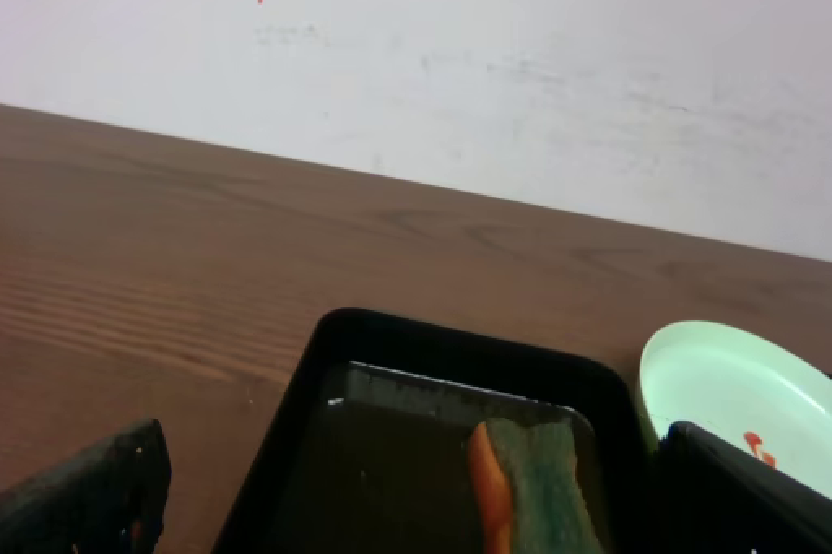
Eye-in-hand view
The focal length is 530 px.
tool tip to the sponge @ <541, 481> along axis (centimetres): 10.8
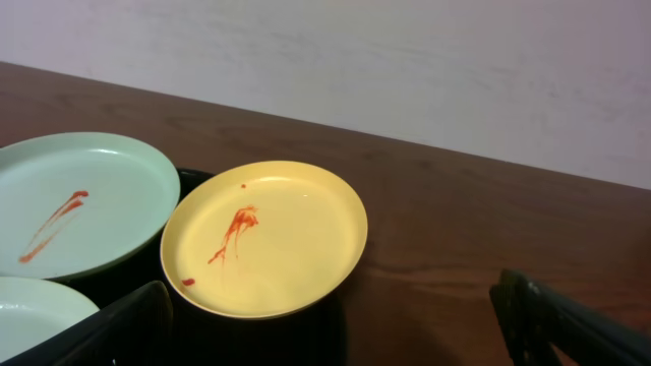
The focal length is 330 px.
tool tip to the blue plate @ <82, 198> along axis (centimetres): 20.9
